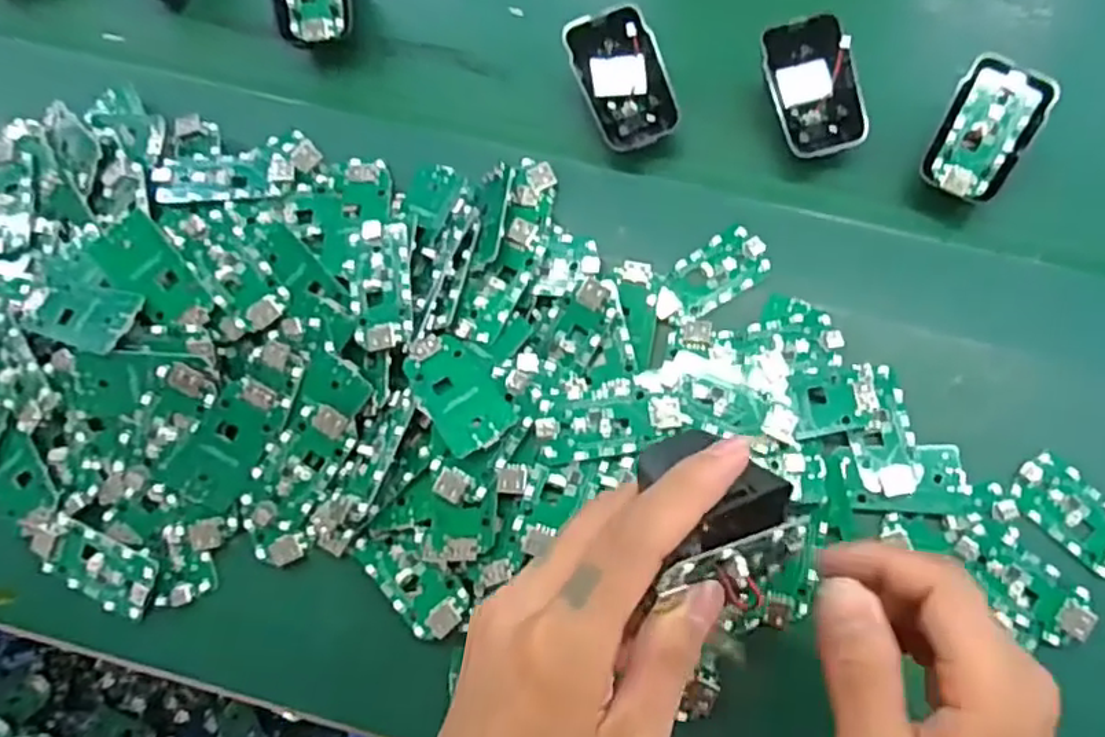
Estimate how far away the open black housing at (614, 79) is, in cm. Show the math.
Endpoints: (599, 13), (647, 150)
Physical size ~ 7.7 cm
Size in pixels = sqrt((647 - 599)**2 + (150 - 13)**2) = 145 px
Focal length ~ 770 px
Depth = focal length * physical size / size in pixels = 770 * 7.7 / 145 = 40.9 cm
